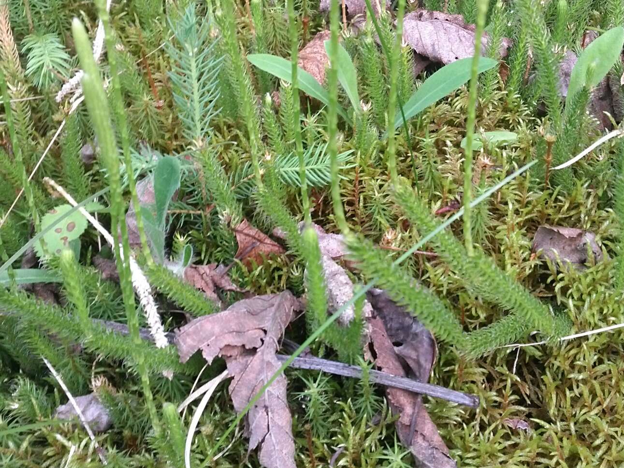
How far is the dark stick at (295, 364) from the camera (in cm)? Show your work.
Endpoints: (97, 321), (478, 400)
Actual span ≈ 14.7 cm
Apparent span = sqrt((478 - 97)^2 + (400 - 321)^2) = 389 px
Focal length ≈ 900 px
Distance from the camera = focal length * actual span / apparent span = 900 * 14.7 / 389 = 34.0 cm
